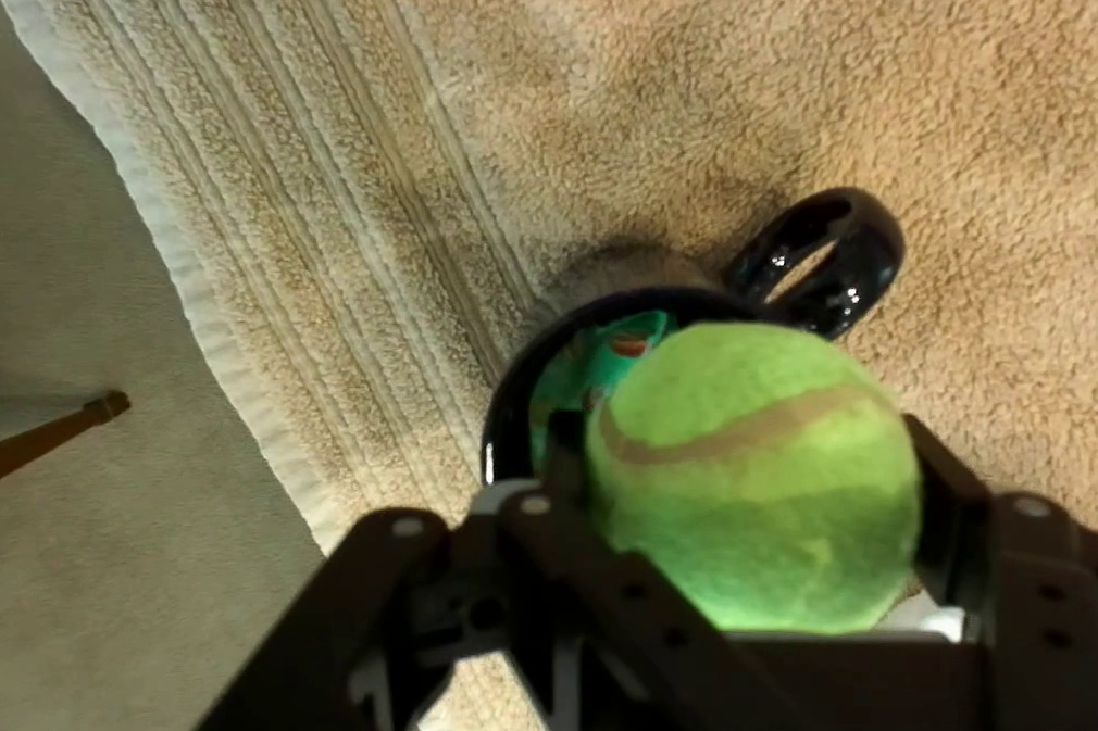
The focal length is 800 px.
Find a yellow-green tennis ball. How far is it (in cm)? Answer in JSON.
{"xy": [751, 451], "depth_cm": 13.1}
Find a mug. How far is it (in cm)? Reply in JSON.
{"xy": [631, 282], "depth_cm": 18.0}
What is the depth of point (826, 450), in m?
0.131
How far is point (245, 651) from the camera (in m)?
1.194
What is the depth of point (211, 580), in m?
1.163
